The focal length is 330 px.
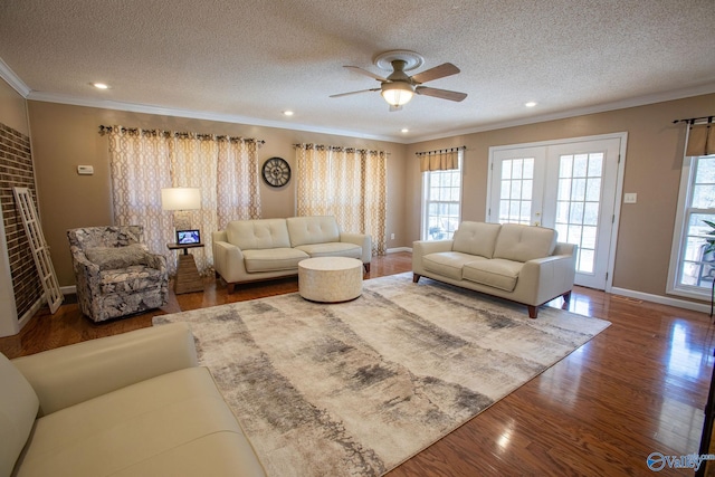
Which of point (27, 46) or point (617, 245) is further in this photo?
point (617, 245)

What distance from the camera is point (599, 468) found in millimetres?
1560

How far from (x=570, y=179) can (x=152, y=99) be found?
566cm

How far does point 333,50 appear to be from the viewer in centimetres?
268

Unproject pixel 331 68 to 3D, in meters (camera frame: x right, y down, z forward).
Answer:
(-0.24, -1.58, 3.06)

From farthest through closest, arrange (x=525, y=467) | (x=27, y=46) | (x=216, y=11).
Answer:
(x=27, y=46), (x=216, y=11), (x=525, y=467)

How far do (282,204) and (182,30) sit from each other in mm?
3440

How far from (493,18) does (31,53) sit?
12.0 ft

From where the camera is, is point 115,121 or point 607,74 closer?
point 607,74

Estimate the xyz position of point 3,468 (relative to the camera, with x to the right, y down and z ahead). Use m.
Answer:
(-0.93, 0.60, 0.86)

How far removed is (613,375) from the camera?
2.35 m

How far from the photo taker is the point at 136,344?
147 cm

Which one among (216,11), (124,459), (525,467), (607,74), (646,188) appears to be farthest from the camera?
(646,188)

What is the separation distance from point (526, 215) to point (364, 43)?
152 inches

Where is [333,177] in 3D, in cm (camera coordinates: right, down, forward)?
(-45, -115, 612)

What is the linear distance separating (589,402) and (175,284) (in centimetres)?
431

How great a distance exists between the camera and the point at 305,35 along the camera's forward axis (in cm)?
242

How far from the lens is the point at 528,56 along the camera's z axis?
2754 millimetres

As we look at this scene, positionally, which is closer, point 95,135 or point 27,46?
point 27,46

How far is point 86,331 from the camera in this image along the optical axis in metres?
3.02

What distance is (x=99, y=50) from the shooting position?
8.84 feet

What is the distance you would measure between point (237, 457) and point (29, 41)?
135 inches

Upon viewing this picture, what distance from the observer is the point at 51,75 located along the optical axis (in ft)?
10.6
